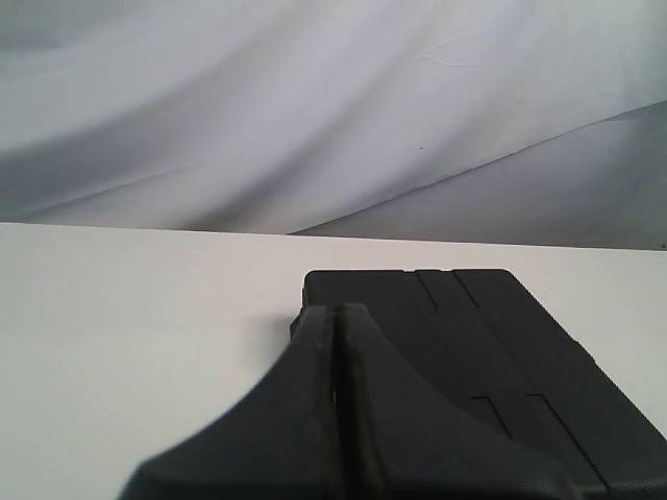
Prompt: The point at (374, 170) — depth in cm?
Response: Around 93.0 centimeters.

Prompt: Q: distance between the point at (98, 459) and the point at (73, 338) in cm?
Response: Around 16.0 centimeters.

Prompt: Estimate depth: the point at (41, 467). Measure in cm.
Response: Around 35.2 centimeters.

Prompt: I need to know which of the point at (98, 459) and the point at (38, 332) is farther from the camera.
Response: The point at (38, 332).

